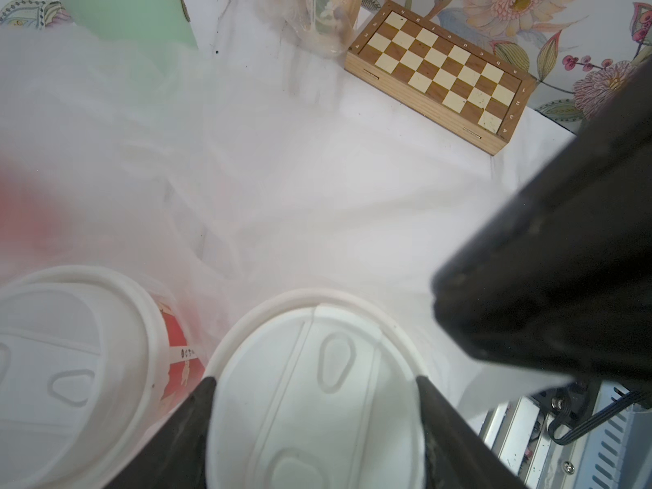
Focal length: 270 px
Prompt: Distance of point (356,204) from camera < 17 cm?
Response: no

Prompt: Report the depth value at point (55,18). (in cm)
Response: Its depth is about 38.6 cm.

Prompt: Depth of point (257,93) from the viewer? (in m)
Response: Its depth is about 0.369 m.

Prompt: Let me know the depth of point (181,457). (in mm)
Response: About 74 mm from the camera.

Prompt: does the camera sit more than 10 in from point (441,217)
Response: yes

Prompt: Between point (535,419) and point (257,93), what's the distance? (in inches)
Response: I get 18.9 in.

